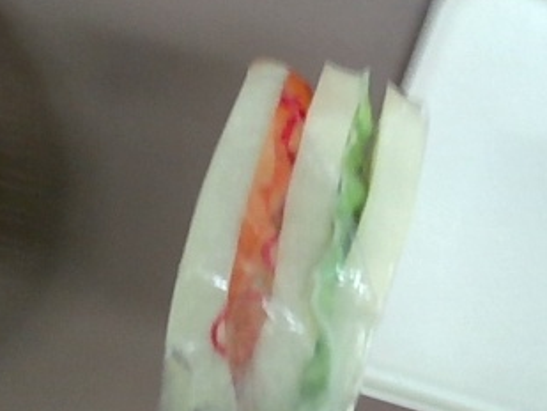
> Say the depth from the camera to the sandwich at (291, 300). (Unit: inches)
5.6 in.
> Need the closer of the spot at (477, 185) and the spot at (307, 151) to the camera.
The spot at (307, 151).
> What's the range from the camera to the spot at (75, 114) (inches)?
15.8 in.
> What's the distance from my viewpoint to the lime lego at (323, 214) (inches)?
This photo doesn't show any lime lego.
